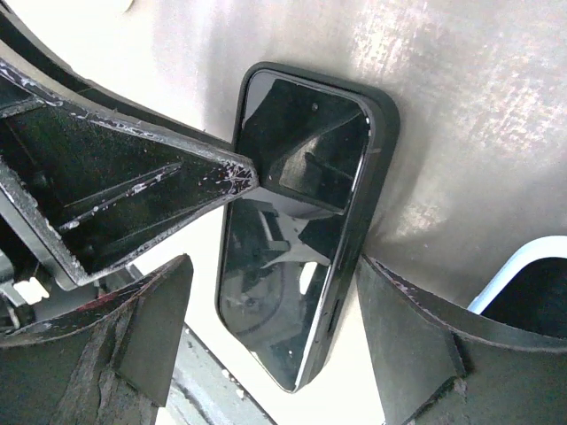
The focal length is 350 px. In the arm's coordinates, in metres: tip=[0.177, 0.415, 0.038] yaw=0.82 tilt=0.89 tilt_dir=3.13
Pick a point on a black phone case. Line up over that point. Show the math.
Black phone case: at (378, 106)
Where the gripper would land: (290, 255)
Offset right in the image ≈ 0.037 m
Offset up in the image ≈ 0.065 m
Image right, in the arm's axes = (cos(yaw), sin(yaw)) = (cos(0.82), sin(0.82)) = (0.682, 0.731)
Image up, in the arm's axes = (-sin(yaw), cos(yaw)) = (-0.731, 0.682)
Move = offset right * image right + offset up * image up = 0.037 * (0.682, 0.731) + 0.065 * (-0.731, 0.682) = (-0.022, 0.071) m
Target = tip + move = (0.177, 0.415) + (-0.022, 0.071) = (0.155, 0.486) m
Distance to move = sqrt((-0.022)^2 + 0.071^2) = 0.074 m
Lined up to begin with (within 0.02 m)? 0.074 >= 0.02, so no
